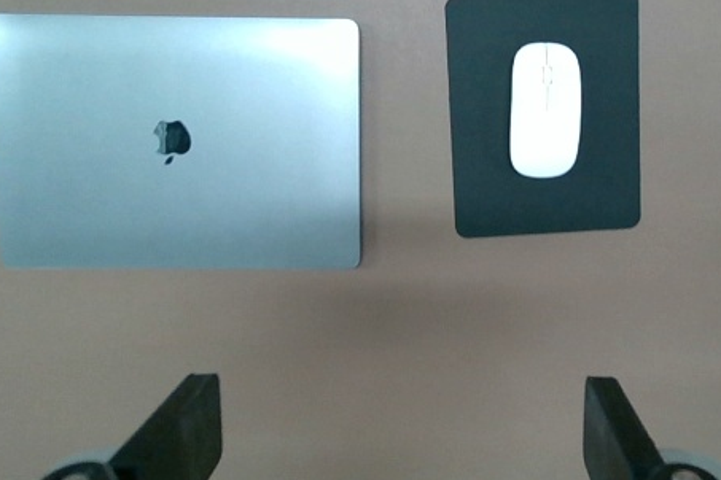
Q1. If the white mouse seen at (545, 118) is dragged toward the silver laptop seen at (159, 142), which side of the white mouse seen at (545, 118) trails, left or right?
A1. right

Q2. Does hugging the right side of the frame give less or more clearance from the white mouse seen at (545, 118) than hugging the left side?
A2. less

